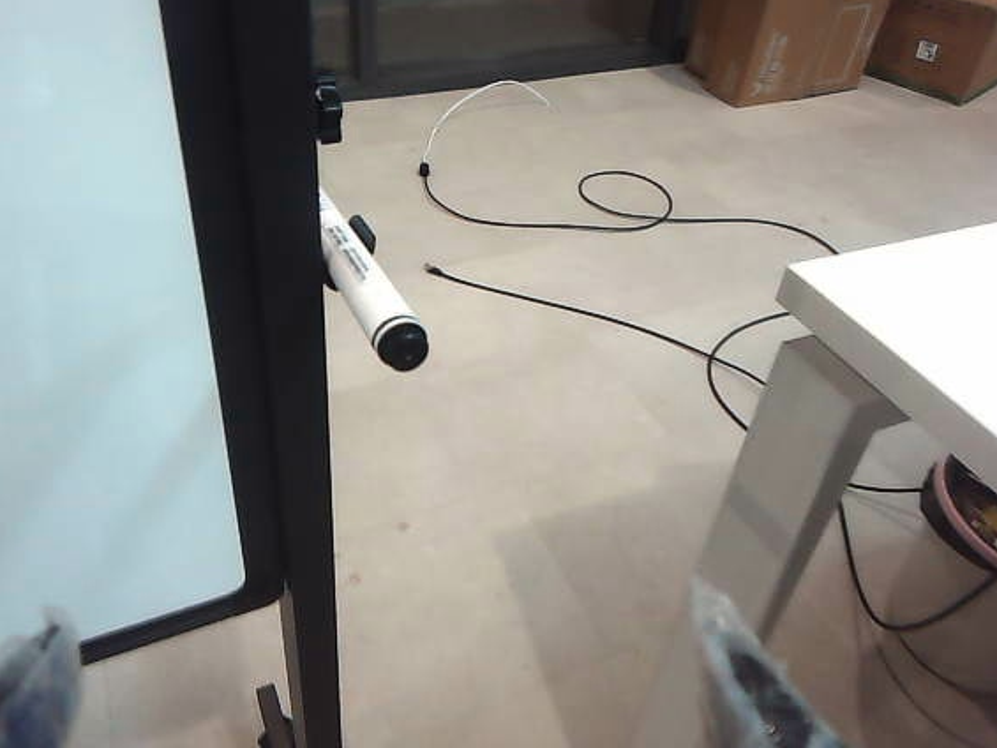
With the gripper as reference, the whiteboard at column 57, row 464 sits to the left.
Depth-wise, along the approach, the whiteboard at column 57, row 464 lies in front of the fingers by 14 cm.
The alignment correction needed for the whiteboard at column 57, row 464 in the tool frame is 13 cm left and 10 cm down.
